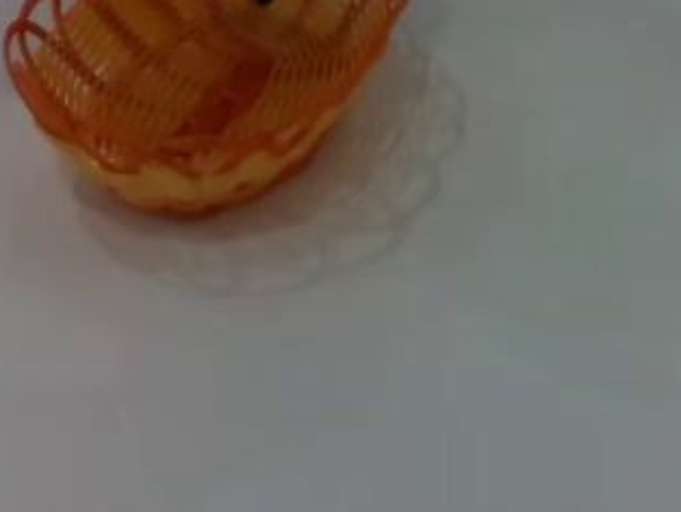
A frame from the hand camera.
Distance of the point at [447, 85] from the lens? A rough figure will do.
Answer:
The camera is 49 centimeters from the point at [447, 85].
What's the distance between the point at [666, 454] and the point at [493, 5]? A rough figure will do.
Answer:
It comes to 26 centimeters.
Let me know the depth of the point at [330, 235]. A rough figure will do.
Answer:
42 centimeters.
